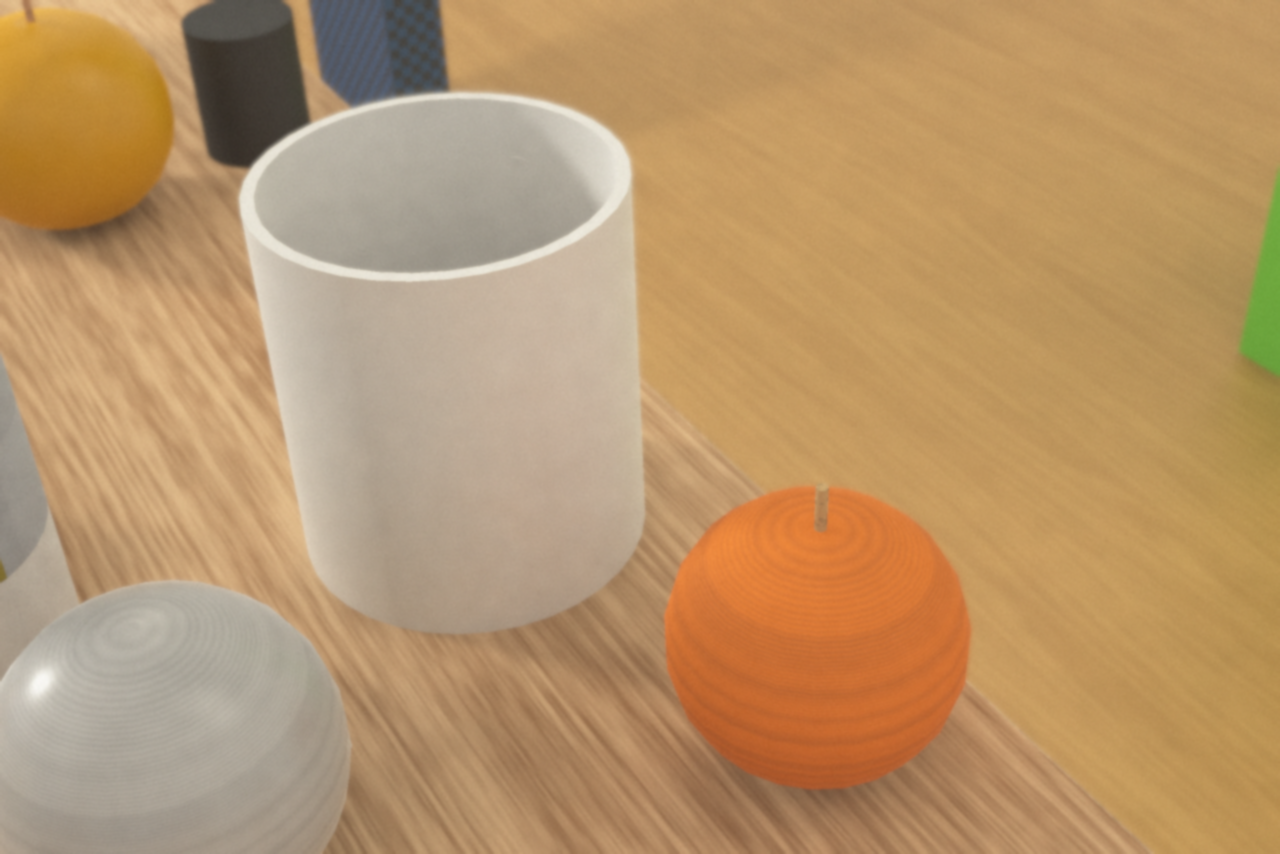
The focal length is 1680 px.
- the cylinder at [245, 77] to the mug at [459, 376] dist: 252 mm
- depth reading for the mug at [459, 376]: 342 mm
- the spot at pixel [132, 694] depth estimate: 283 mm
- range to the cylinder at [245, 77]: 552 mm
